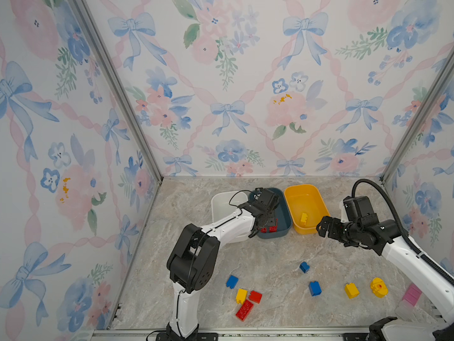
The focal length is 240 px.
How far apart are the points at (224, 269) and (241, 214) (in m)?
0.35
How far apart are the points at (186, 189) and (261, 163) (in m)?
0.40
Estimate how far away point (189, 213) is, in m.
1.09
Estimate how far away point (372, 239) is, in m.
0.56
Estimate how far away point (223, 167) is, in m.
1.22
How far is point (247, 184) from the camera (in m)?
1.21
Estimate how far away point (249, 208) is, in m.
0.71
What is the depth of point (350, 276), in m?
0.90
